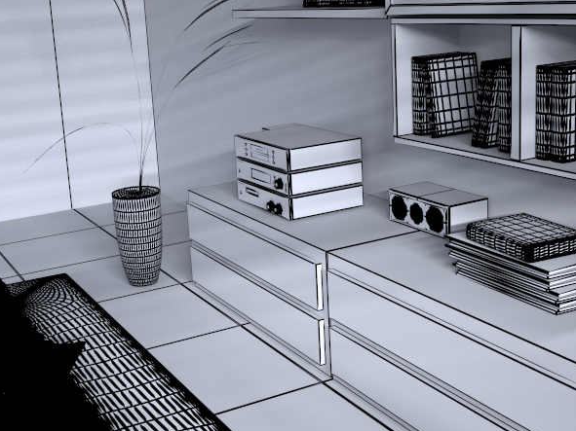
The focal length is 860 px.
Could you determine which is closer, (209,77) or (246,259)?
(246,259)

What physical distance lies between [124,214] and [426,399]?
1.80 m

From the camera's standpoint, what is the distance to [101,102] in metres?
5.35

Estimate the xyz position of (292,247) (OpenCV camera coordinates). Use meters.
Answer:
(0.02, 0.11, 3.03)

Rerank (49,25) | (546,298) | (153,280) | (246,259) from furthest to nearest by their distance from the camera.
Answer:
(49,25)
(153,280)
(246,259)
(546,298)

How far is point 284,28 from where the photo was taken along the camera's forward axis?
391cm

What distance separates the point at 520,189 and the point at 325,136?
83 centimetres

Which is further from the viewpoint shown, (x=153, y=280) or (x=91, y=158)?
(x=91, y=158)

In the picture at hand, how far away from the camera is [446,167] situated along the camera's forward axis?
3096mm

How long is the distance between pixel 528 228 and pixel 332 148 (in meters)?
0.97

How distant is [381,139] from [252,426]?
130 cm

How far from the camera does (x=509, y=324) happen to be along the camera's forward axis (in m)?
2.20

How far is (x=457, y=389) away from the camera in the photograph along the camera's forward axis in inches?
91.7

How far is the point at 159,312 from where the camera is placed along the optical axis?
11.8 feet

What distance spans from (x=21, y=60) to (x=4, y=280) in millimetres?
1580

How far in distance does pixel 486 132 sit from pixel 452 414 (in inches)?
32.0

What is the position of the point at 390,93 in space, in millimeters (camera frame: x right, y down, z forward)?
(391, -469, 3303)

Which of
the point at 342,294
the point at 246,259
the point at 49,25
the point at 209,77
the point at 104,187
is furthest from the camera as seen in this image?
the point at 104,187

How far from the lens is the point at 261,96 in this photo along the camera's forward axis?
4.21 metres

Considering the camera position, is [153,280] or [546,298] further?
[153,280]

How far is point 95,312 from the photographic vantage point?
2121 millimetres

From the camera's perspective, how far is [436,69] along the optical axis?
2.76 metres

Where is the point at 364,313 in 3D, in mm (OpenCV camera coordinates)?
(230, 299, 2662)
